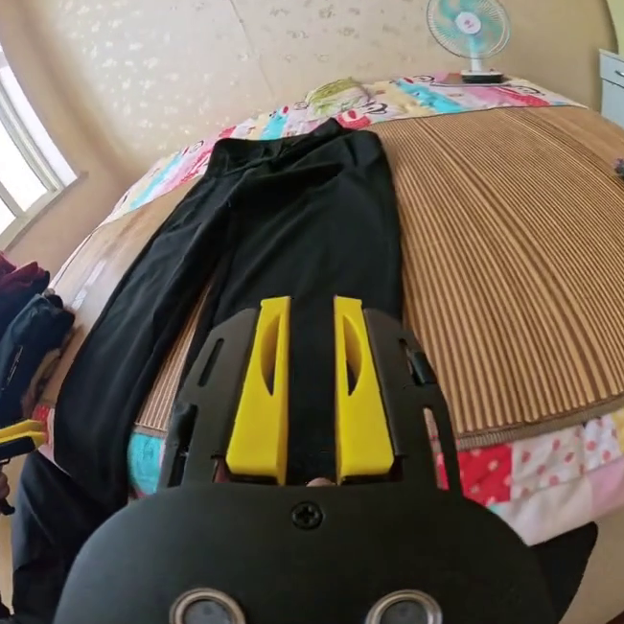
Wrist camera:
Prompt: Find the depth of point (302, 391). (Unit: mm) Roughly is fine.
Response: 281 millimeters

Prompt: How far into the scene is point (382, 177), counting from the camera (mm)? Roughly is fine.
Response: 501 millimeters

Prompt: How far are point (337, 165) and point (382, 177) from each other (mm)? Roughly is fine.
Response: 131 millimeters

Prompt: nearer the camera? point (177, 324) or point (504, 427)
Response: Point (504, 427)

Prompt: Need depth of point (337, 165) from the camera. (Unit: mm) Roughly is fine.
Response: 572 millimeters

